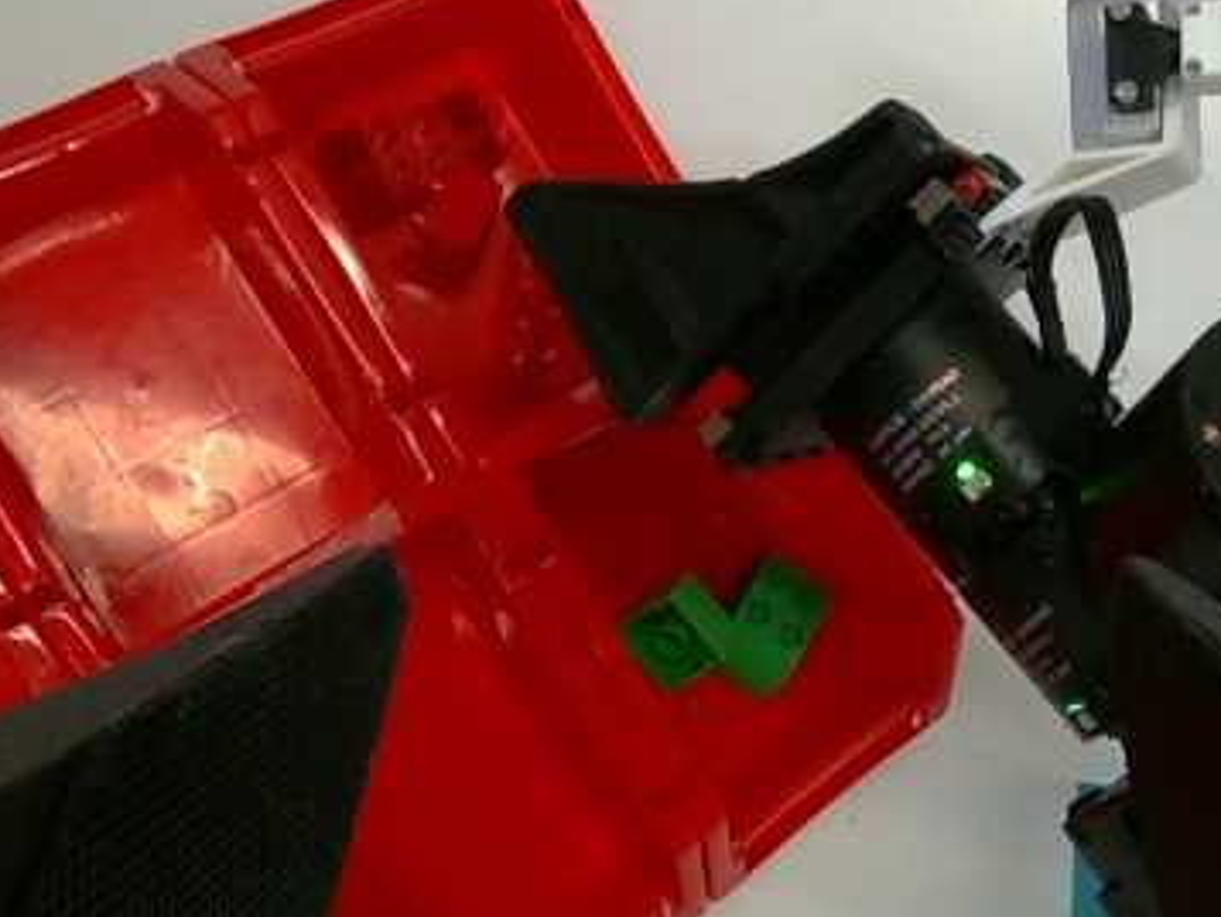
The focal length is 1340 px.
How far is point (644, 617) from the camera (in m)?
0.492
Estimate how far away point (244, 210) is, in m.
0.432
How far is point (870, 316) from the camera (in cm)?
31.6
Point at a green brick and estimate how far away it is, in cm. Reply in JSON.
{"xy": [781, 610], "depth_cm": 51.1}
